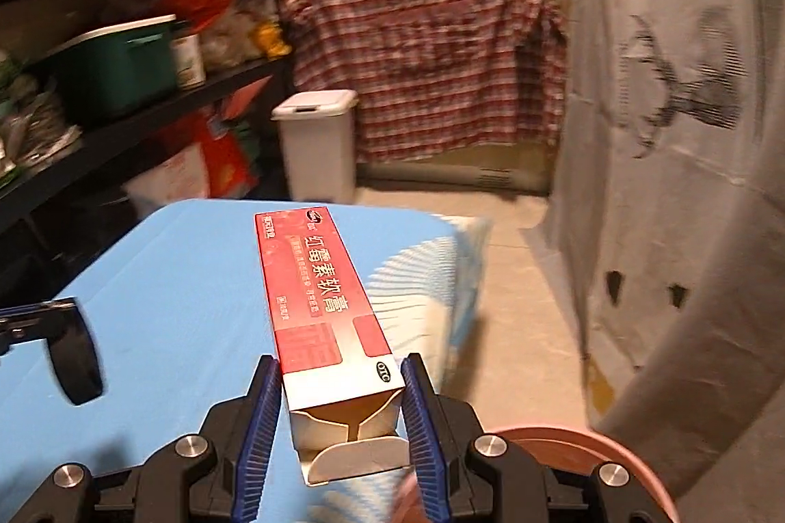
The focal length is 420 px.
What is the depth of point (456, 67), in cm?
108.2
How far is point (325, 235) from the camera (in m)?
0.171
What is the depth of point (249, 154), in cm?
121.5
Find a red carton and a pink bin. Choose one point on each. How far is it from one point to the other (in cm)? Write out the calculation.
Red carton: pixel (341, 372), depth ≈ 11.7 cm
Pink bin: pixel (558, 446), depth ≈ 31.2 cm
Offset across the image ≈ 23.3 cm
Depth offset = 31.2 − 11.7 = 19.5 cm
Straight-line distance = √(offset across the image² + depth offset²) = √(23.3² + 19.5²) = 30.4 cm
